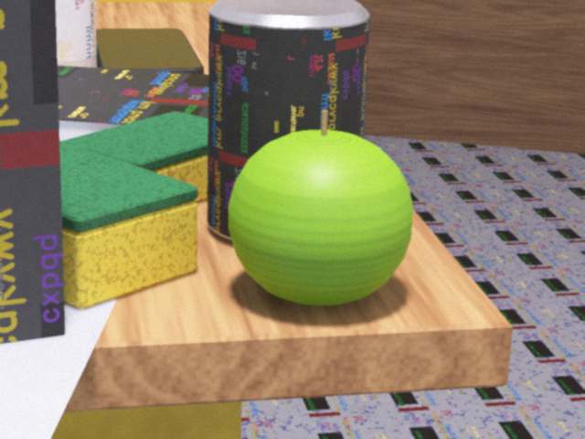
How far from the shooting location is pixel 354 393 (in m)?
0.534

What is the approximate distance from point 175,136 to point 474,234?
2.483 m

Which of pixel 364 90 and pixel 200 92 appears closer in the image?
pixel 364 90

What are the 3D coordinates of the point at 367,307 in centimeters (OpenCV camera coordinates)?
(3.2, 3.7, 54.7)

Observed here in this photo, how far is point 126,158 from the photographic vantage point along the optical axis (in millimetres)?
634

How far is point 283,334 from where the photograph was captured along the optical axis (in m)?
0.520

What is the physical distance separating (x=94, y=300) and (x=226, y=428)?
0.881 metres

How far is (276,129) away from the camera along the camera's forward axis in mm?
582

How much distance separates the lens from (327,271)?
0.514 m

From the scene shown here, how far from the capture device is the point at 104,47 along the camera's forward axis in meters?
0.991

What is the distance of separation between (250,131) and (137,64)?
37.1 cm

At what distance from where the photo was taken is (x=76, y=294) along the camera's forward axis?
20.94 inches

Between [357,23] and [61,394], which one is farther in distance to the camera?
[357,23]

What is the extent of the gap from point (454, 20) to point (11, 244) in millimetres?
3368

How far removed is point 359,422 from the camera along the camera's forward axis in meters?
2.192

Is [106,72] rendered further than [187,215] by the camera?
Yes

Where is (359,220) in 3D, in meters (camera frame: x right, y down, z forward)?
(0.026, 0.001, 0.510)
